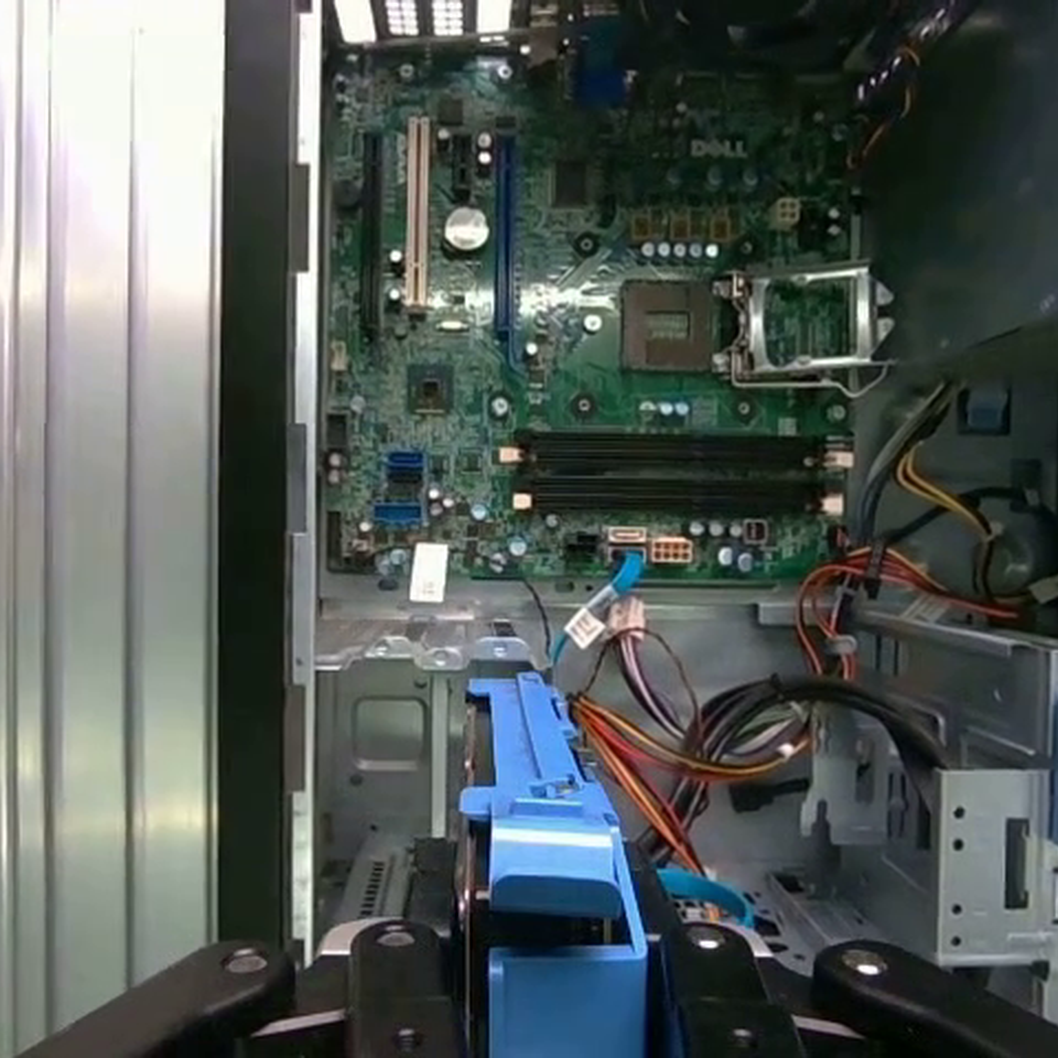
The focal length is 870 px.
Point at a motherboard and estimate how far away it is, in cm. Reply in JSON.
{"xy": [552, 232], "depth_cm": 40.4}
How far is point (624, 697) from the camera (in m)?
0.412
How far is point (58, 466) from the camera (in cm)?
42.2
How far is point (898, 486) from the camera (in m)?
0.416
